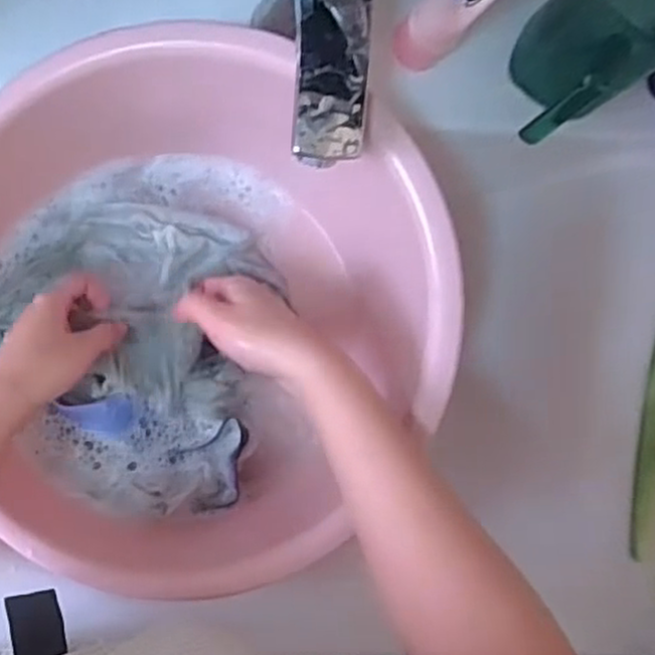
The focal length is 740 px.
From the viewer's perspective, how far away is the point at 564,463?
626 millimetres

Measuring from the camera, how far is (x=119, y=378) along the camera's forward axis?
0.518 m

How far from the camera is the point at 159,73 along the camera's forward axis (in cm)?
77.8

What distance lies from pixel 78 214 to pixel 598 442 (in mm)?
429

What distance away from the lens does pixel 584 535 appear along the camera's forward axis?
23.77 inches

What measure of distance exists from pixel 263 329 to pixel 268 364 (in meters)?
0.021

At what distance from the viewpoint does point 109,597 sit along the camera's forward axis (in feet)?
1.417

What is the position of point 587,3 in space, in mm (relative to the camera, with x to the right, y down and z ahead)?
(150, -194, 552)

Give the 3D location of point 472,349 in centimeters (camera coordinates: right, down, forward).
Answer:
(11.4, 2.5, 68.0)

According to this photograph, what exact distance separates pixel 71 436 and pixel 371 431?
23.2 cm

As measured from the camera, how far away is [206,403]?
55.0 cm

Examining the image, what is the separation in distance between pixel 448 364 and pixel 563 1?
0.921 ft

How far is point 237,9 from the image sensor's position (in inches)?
21.70

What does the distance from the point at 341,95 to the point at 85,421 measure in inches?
10.75

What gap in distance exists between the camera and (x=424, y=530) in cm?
38.7

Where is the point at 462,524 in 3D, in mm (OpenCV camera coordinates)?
(64, 101, 384)

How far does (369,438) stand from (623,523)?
276mm

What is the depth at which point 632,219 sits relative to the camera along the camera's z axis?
63.9 cm
